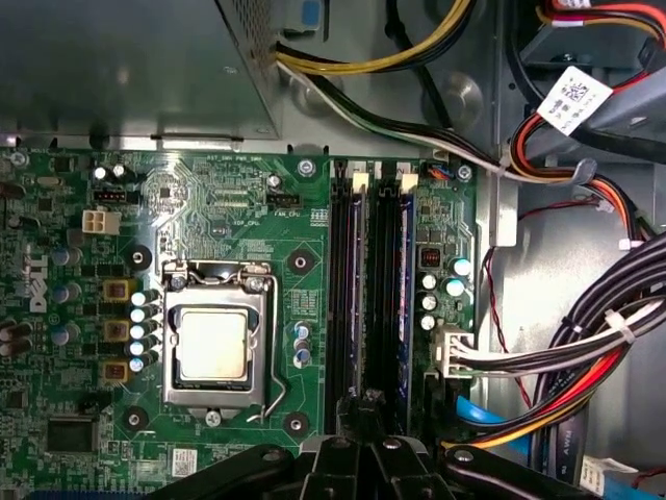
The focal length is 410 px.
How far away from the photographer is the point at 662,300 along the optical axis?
13.3cm

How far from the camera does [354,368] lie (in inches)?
7.32

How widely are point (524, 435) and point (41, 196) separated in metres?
0.23

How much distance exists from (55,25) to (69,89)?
0.05m

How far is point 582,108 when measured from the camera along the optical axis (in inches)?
4.63

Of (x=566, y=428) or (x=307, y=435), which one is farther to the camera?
(x=307, y=435)

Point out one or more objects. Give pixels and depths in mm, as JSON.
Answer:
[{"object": "similar stick", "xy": [405, 302], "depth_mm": 172}, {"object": "processor socket", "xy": [213, 345], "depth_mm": 184}, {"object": "green motherboard", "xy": [209, 208], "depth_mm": 190}]

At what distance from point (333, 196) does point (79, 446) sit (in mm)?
164

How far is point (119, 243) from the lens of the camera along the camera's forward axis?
0.19m

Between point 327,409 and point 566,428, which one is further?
point 327,409

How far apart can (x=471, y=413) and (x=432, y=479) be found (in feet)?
0.27

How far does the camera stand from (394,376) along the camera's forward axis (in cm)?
18.4

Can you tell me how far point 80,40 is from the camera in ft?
0.35

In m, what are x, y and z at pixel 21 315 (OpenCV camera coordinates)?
(-0.144, 0.028, 0.190)

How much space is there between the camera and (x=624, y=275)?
139 millimetres

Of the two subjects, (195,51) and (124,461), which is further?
(124,461)

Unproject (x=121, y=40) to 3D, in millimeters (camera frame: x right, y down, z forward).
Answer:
(-55, -56, 106)

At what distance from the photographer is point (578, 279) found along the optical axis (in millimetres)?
207
